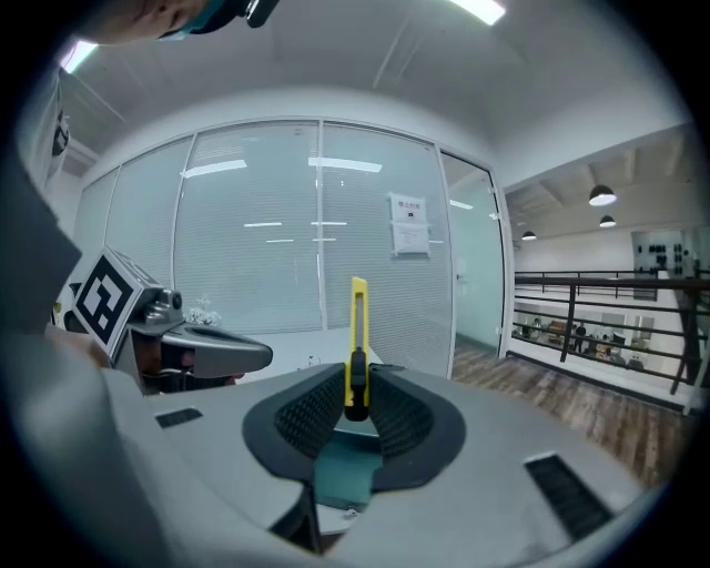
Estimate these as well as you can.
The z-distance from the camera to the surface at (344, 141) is 112 cm.
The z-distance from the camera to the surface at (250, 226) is 98 cm.
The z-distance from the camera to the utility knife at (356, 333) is 12 cm.
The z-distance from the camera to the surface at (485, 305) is 161 cm.
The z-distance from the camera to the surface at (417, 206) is 127 cm.
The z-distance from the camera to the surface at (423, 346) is 132 cm.
